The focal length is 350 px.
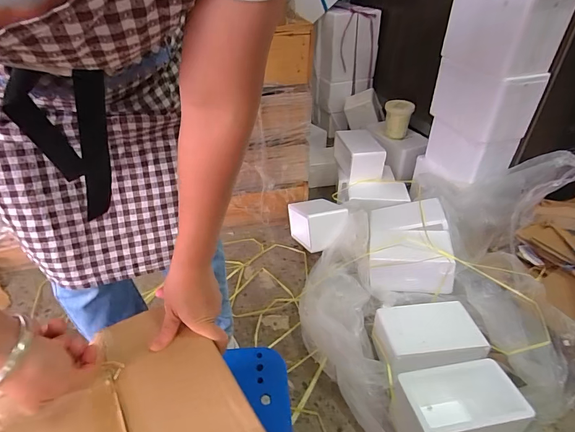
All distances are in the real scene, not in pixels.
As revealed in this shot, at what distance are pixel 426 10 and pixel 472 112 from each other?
730 millimetres

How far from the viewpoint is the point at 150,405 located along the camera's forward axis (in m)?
0.394

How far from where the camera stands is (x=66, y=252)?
501 mm

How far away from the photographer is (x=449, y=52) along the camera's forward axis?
1.118 m

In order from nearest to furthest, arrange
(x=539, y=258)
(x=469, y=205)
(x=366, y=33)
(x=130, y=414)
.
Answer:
(x=130, y=414), (x=539, y=258), (x=469, y=205), (x=366, y=33)

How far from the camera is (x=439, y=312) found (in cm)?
90.0

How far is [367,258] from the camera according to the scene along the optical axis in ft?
3.370

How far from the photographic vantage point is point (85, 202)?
498 mm

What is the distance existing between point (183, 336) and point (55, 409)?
152 millimetres

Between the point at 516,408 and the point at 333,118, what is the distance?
1.453 metres

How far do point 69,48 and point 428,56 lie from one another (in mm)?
1611

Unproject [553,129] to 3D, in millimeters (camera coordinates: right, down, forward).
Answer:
(903, -296, 1196)

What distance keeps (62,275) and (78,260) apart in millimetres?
34

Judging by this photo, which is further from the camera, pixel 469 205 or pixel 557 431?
pixel 469 205

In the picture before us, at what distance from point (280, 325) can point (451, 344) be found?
434mm

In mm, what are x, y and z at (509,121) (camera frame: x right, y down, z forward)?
(712, -304, 1127)

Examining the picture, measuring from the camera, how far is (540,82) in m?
1.027

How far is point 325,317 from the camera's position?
919 millimetres

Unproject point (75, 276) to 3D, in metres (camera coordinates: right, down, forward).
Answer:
(-0.320, 0.090, 0.517)

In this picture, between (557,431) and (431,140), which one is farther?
(431,140)

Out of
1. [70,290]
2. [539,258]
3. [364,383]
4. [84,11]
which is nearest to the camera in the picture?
[84,11]

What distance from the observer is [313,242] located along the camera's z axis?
3.545ft

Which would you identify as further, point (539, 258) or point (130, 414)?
point (539, 258)
